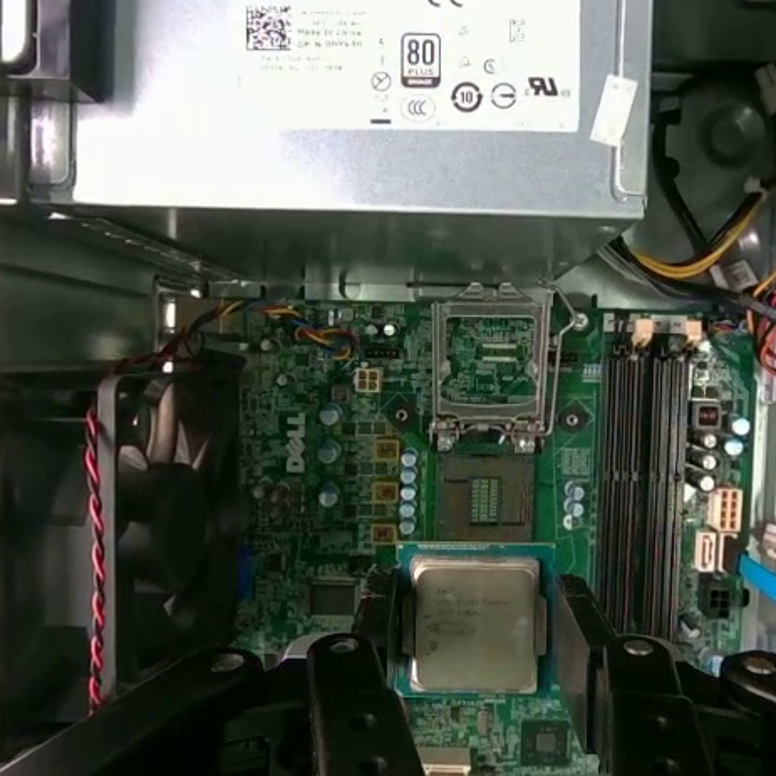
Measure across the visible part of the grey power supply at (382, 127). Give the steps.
Actual size ~ 12.8 cm
Endpoints: (76, 127), (646, 127)
Size in pixels = 646 - 76 = 570 px
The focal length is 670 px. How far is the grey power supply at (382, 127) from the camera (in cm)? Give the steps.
Depth = focal length * actual size / size in pixels = 670 * 12.8 / 570 = 15.0 cm
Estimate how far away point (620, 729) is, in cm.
8.5
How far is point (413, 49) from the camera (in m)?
0.15
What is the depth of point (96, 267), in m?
0.20
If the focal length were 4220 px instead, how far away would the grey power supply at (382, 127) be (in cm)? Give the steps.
Depth = focal length * actual size / size in pixels = 4220 * 12.8 / 570 = 94.8 cm
